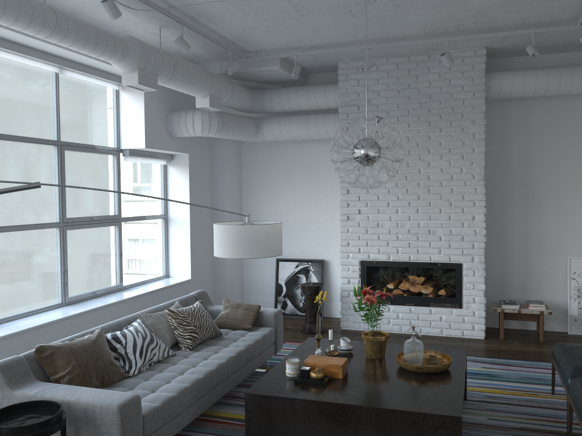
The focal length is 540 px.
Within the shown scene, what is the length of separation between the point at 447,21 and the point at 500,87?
1351 millimetres

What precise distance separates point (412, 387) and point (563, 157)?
4.05m

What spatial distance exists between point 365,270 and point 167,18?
3506 mm

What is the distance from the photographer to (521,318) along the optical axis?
6.09 meters

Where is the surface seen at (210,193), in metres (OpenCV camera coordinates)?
(-1.08, -0.33, 7.35)

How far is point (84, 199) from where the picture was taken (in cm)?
2467

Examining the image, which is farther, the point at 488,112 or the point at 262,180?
the point at 262,180

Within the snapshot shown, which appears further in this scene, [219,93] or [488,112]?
[488,112]

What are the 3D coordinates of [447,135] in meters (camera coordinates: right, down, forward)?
(1.75, -0.93, 6.06)

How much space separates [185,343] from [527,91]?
4.46 metres

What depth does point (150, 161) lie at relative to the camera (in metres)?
6.52

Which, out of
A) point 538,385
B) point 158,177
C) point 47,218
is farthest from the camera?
point 158,177

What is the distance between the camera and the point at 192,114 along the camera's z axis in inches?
245

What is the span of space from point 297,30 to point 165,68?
1325mm

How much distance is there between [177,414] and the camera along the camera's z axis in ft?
11.4

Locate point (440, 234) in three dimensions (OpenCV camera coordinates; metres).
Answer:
(1.69, 0.19, 6.13)

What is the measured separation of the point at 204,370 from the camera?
152 inches

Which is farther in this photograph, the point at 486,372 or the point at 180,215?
the point at 180,215

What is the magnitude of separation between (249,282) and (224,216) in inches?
39.2

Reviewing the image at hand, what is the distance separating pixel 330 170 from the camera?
23.4 ft

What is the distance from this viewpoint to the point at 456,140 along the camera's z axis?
6.02 m

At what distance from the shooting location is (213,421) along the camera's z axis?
3.93 metres

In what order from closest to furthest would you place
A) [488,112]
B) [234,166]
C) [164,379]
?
[164,379] < [488,112] < [234,166]
